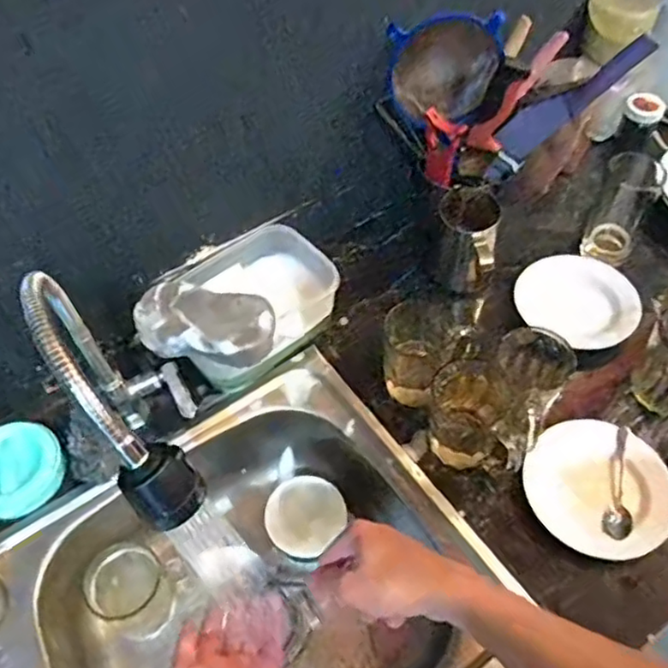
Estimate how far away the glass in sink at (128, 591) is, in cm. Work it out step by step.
Edge pixels: (133, 542), (133, 639)
Real size parallel to the image plane ≈ 10.5 cm
Size in pixels = 639 - 542 = 97 px
Focal length ≈ 640 px
Distance = focal length * real size / size in pixels = 640 * 10.5 / 97 = 69.3 cm
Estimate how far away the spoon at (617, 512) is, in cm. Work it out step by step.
Edge pixels: (618, 426), (617, 540)
Real size parallel to the image plane ≈ 11.7 cm
Size in pixels = sqrt((618 - 617)^2 + (540 - 426)^2) = 114 px
Distance = focal length * real size / size in pixels = 640 * 11.7 / 114 = 65.7 cm
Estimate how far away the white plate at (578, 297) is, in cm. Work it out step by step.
Edge pixels: (513, 300), (641, 301)
Real size parallel to the image plane ≈ 16.0 cm
Size in pixels = sqrt((641 - 513)^2 + (301 - 300)^2) = 128 px
Distance = focal length * real size / size in pixels = 640 * 16.0 / 128 = 80.0 cm
